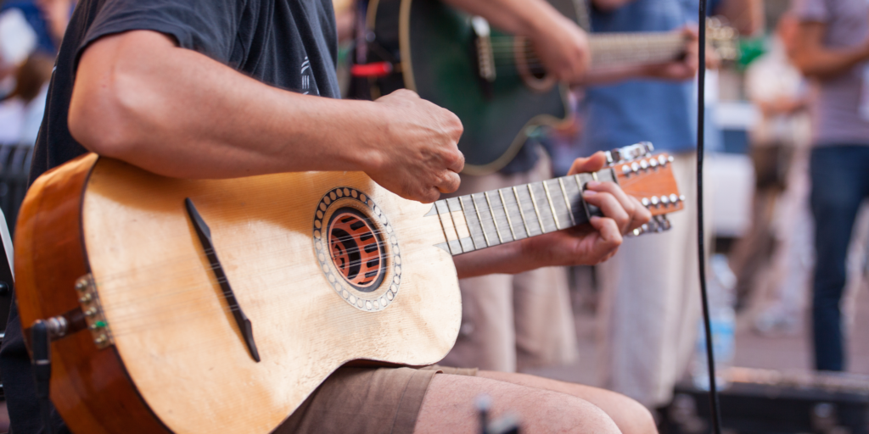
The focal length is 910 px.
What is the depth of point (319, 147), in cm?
71.9
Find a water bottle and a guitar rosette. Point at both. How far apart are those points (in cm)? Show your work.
Water bottle: at (719, 327), depth: about 218.7 cm
Guitar rosette: at (357, 249), depth: about 80.6 cm
Offset across the image: about 78.8 cm
Depth offset = 218.7 - 80.6 = 138.1 cm
Distance = sqrt(offset across the image^2 + depth offset^2) = sqrt(78.8^2 + 138.1^2) = 159.0 cm
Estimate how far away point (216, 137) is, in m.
0.668
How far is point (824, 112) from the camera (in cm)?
182.4
